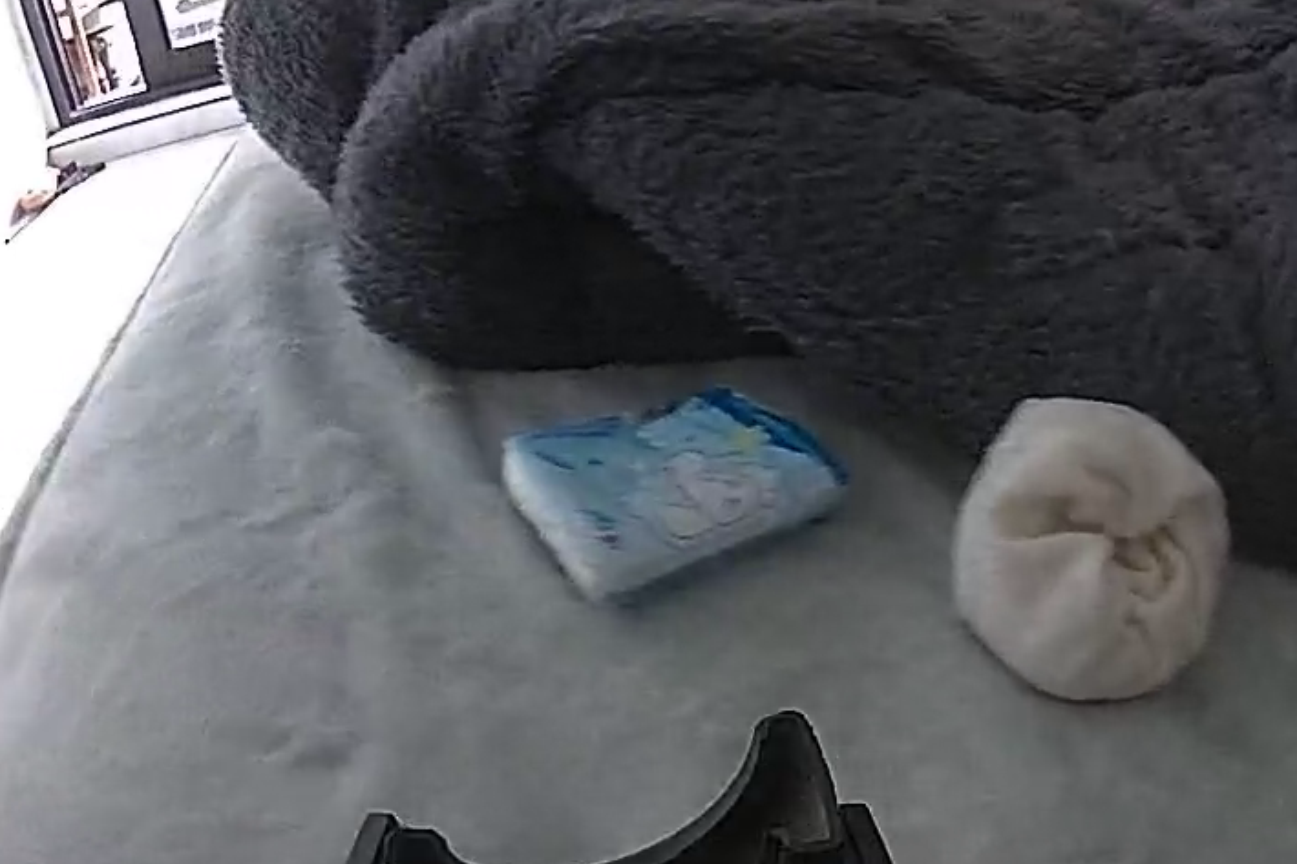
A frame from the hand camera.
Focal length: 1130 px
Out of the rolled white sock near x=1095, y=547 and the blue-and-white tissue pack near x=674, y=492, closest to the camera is the rolled white sock.
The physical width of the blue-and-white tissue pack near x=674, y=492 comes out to 7.4 cm.
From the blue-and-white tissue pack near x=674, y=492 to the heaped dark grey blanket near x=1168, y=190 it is 15.5 cm.
